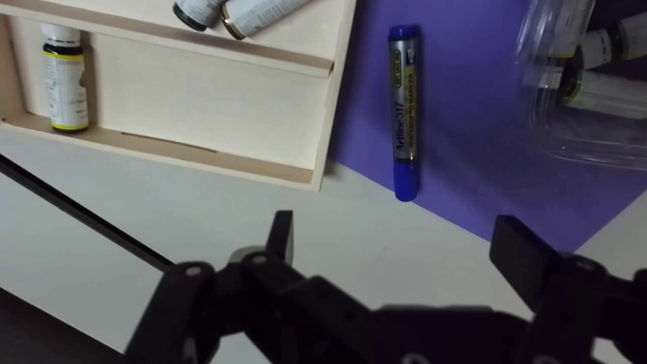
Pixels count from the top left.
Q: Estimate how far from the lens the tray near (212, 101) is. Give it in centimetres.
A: 28.2cm
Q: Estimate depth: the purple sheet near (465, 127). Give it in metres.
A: 0.273m
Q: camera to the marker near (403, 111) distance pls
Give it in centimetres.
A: 25.5cm
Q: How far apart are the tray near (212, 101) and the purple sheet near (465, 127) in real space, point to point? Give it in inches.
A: 7.5in
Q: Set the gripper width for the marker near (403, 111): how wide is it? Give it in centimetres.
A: 1.7cm
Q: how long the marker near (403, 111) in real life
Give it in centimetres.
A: 12.7cm
